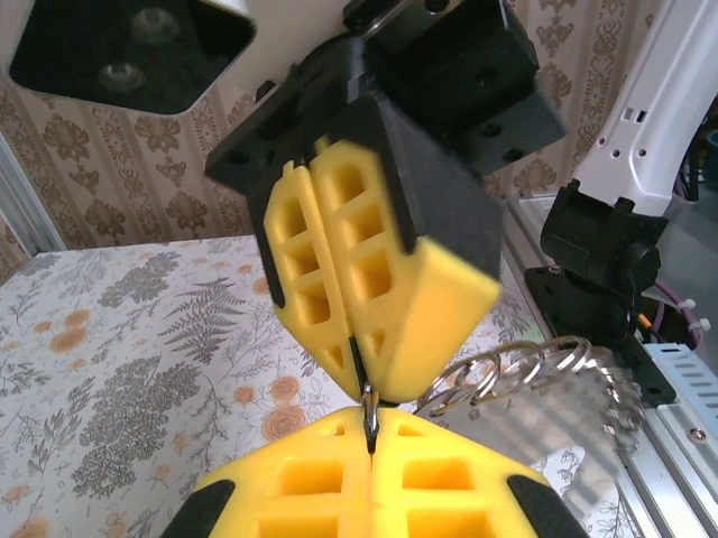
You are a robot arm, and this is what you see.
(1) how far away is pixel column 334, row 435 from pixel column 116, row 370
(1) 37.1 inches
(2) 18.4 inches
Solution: (2)
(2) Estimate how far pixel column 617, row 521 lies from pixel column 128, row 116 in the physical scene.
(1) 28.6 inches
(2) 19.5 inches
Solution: (1)
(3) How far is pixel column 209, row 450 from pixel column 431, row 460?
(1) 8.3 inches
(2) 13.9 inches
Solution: (2)
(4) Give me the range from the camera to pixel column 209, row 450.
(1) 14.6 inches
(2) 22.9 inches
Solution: (1)
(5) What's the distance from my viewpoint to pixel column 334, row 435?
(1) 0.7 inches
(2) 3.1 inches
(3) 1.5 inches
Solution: (2)
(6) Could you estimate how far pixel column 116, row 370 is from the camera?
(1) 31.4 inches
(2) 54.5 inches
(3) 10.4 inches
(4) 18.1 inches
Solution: (4)
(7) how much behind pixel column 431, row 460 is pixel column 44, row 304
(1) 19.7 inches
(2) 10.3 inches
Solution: (1)
